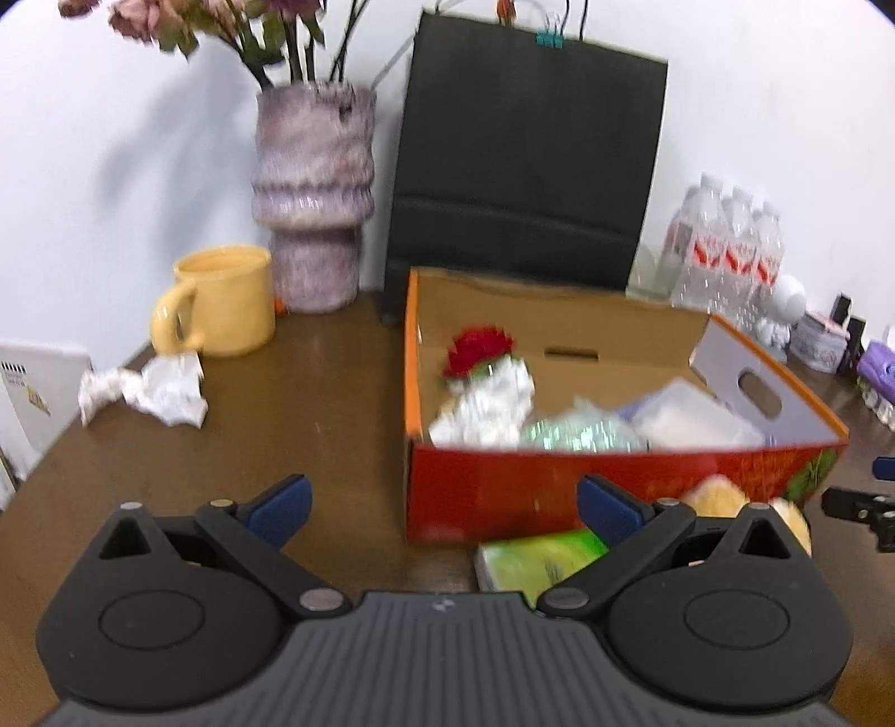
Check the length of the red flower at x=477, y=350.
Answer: That's around 5.0 cm.
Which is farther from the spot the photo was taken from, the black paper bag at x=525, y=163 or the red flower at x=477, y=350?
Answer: The black paper bag is the farther one.
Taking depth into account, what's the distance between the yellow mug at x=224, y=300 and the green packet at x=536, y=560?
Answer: It comes to 30.2 cm.
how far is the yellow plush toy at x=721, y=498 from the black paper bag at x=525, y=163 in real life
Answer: Approximately 32.9 cm.
